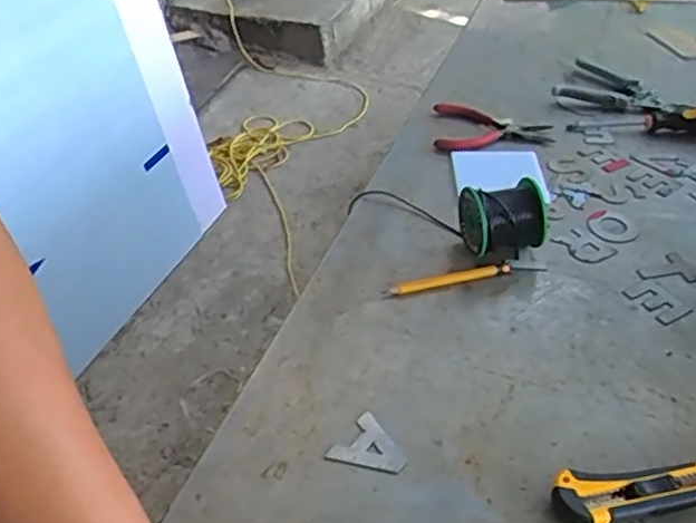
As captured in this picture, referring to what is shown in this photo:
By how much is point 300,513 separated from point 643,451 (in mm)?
266

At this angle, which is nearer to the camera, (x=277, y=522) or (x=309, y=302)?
(x=277, y=522)

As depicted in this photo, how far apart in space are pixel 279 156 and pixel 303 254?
1.577 ft

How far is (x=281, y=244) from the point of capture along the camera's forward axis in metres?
1.90

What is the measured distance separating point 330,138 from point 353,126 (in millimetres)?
114

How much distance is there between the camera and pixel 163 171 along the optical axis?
5.835 ft

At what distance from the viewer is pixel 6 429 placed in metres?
0.31

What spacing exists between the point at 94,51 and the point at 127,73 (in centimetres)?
7.9

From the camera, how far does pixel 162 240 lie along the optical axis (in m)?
1.82

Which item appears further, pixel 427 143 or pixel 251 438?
pixel 427 143

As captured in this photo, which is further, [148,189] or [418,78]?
[418,78]

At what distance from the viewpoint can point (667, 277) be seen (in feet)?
2.27

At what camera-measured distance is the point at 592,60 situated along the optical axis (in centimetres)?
102.0

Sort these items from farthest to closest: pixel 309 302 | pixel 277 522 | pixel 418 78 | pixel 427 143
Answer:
pixel 418 78
pixel 427 143
pixel 309 302
pixel 277 522

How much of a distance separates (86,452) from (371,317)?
13.79 inches

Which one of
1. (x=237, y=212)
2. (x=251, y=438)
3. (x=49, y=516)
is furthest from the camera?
(x=237, y=212)

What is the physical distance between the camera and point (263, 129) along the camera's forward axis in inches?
91.52

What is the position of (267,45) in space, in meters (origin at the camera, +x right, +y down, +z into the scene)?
(-0.289, -0.778, 2.613)

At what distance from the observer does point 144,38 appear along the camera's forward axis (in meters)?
1.67

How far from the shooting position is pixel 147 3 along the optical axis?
1.66 m

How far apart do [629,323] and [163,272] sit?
1389 mm

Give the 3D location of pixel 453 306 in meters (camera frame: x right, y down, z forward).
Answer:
(0.099, 0.042, 0.661)

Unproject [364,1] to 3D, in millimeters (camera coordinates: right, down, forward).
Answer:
(65, -1013, 2822)
